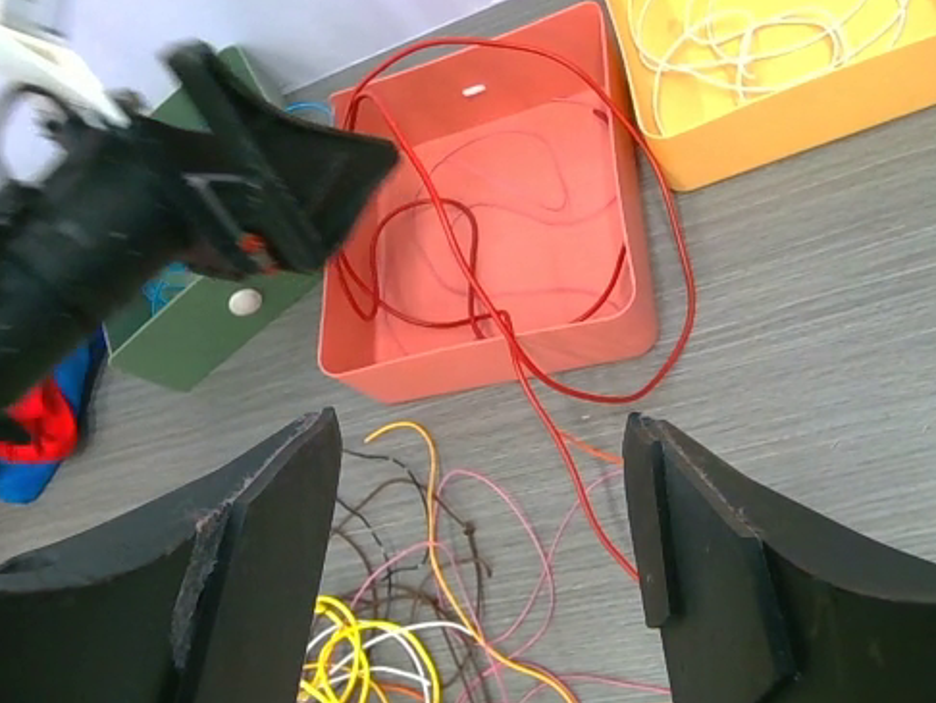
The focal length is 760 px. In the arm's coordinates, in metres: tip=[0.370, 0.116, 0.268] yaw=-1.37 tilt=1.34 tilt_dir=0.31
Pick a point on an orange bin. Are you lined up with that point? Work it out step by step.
Orange bin: at (709, 131)
Going straight down, the gripper lands at: (711, 595)
Gap right in the picture ≈ 0.036 m
Gap up in the picture ≈ 0.217 m
Picture right, in the arm's axes = (cos(yaw), sin(yaw)) = (cos(-1.37), sin(-1.37)) = (0.199, -0.980)
Picture up, in the arm's axes = (-sin(yaw), cos(yaw)) = (0.980, 0.199)
Move = gap right × picture right + gap up × picture up = 0.036 × (0.199, -0.980) + 0.217 × (0.980, 0.199) = (0.220, 0.008) m
Goal = tip + move = (0.370, 0.116) + (0.220, 0.008) = (0.590, 0.124) m
Distance to move = √(0.220² + 0.008²) = 0.220 m
Lined up (within 0.02 m)? 0.220 ≥ 0.02, so no
